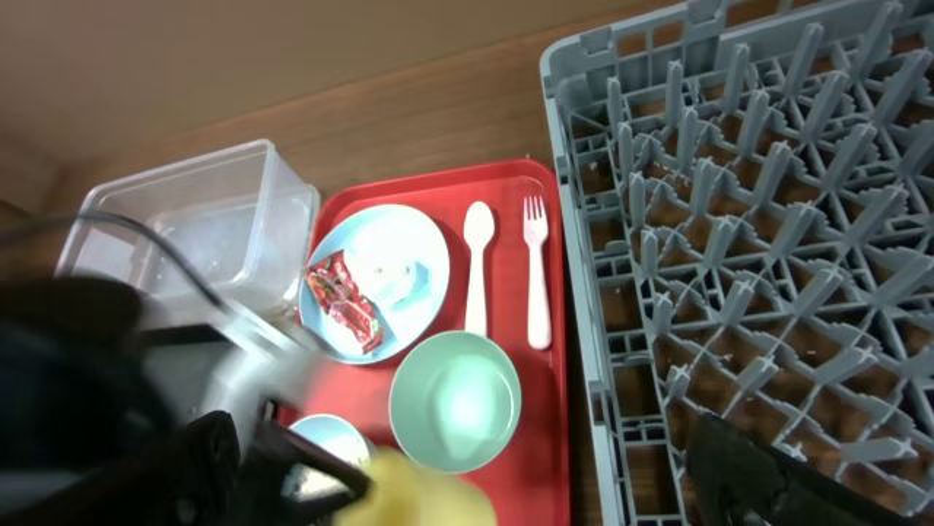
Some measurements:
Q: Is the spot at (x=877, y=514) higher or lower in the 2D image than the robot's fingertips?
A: Lower.
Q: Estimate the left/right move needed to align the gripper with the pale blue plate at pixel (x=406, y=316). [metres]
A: Left 0.061 metres.
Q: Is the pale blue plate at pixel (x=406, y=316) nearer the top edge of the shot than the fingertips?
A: Yes.
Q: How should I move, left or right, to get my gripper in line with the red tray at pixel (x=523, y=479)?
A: Right.
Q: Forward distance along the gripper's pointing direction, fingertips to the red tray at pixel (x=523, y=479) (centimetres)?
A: 21.3 centimetres.
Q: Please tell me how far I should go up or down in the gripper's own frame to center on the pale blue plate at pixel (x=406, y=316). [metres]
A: Down 0.186 metres.
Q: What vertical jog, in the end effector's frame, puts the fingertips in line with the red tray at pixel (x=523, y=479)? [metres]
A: Down 0.260 metres.
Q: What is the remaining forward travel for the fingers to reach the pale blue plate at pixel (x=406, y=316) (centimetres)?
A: 35.4 centimetres.
